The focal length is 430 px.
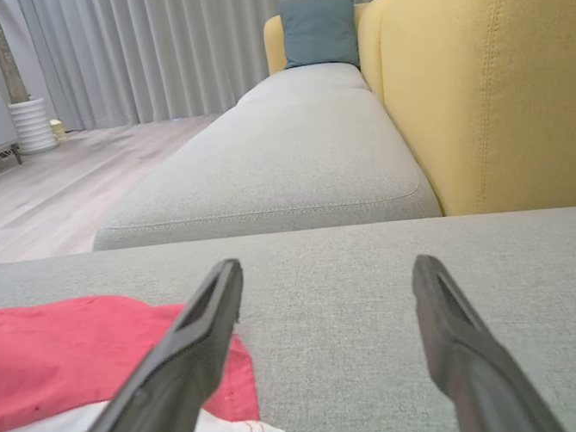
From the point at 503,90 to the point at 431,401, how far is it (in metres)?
0.415

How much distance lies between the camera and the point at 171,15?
360.2 centimetres

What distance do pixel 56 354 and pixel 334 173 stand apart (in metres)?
0.519

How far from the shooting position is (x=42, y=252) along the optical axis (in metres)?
1.518

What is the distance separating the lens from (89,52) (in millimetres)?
3759

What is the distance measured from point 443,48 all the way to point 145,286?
20.40 inches

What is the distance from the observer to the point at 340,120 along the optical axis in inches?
40.12

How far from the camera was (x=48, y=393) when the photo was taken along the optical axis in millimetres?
198

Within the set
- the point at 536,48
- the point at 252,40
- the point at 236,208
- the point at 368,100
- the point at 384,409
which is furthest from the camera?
the point at 252,40

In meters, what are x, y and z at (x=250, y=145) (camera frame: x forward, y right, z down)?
(0.867, -0.075, -0.142)

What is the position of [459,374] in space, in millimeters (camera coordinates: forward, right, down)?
(74, 31, 29)

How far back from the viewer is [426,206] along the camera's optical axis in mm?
632

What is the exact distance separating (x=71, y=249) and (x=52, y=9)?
10.062 ft

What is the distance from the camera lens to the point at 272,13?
3.529 metres

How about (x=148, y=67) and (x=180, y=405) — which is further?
(x=148, y=67)

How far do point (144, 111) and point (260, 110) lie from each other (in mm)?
2932

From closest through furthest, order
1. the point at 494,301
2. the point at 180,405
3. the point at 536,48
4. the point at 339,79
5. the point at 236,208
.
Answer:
the point at 180,405, the point at 494,301, the point at 536,48, the point at 236,208, the point at 339,79

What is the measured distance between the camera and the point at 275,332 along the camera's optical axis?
287 mm

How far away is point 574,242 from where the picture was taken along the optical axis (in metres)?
0.345

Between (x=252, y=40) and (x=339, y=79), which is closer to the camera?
(x=339, y=79)

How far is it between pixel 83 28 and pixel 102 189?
7.412 ft

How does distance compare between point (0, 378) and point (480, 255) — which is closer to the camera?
point (0, 378)

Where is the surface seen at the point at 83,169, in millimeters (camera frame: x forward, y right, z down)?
(2582, -1191, -266)
